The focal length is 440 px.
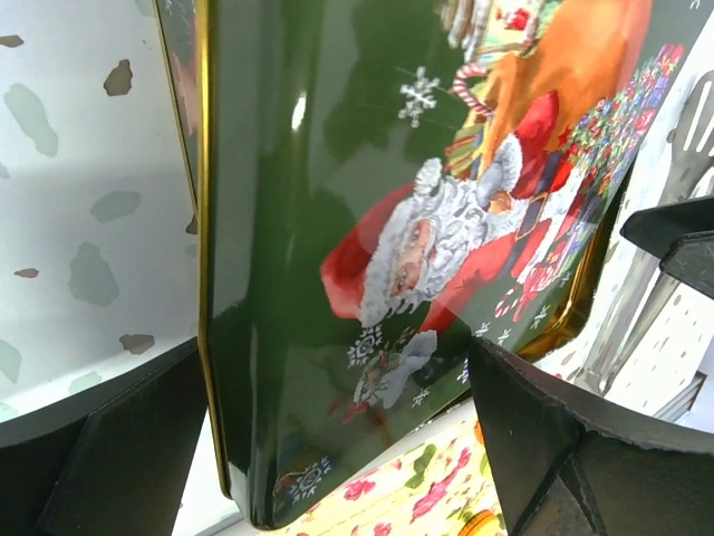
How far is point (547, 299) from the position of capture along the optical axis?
18.2cm

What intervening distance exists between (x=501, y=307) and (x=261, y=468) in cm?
9.3

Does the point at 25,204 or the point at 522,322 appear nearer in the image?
the point at 25,204

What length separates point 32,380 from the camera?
0.136 meters

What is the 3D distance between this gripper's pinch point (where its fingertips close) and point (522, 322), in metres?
0.076

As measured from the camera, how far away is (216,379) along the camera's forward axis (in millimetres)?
99

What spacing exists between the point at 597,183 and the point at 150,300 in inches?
6.32

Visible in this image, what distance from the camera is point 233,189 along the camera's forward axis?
7.2 cm

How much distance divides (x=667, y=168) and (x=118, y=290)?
37.0 cm

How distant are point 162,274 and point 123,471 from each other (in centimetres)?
7.2

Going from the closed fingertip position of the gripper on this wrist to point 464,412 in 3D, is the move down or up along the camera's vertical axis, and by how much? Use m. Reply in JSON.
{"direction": "down", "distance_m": 0.071}

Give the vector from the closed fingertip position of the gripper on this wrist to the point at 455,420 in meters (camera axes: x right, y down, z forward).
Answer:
(0.070, 0.075, 0.143)

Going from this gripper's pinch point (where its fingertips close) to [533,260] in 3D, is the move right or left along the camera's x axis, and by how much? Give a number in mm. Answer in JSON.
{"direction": "right", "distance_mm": 66}

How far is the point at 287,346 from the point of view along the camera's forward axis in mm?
85

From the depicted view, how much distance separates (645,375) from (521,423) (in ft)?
1.717

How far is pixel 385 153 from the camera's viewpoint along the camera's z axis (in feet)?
0.253

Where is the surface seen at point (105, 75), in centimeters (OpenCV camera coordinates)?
(-6.9, -5.3, 11.5)

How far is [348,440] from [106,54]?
123 millimetres

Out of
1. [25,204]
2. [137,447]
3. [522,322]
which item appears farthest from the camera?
[522,322]

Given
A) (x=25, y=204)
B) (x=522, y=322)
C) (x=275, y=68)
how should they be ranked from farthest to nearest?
(x=522, y=322), (x=25, y=204), (x=275, y=68)

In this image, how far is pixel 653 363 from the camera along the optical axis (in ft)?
1.691

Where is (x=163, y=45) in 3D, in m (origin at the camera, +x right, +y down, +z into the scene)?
(-0.055, -0.062, 0.118)

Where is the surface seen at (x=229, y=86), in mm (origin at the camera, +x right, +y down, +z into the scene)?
(-20, -27, 64)

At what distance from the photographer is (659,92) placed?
15.7 cm

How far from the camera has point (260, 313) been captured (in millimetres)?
80

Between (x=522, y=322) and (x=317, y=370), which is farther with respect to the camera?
(x=522, y=322)

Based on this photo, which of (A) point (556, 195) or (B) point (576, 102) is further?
(A) point (556, 195)
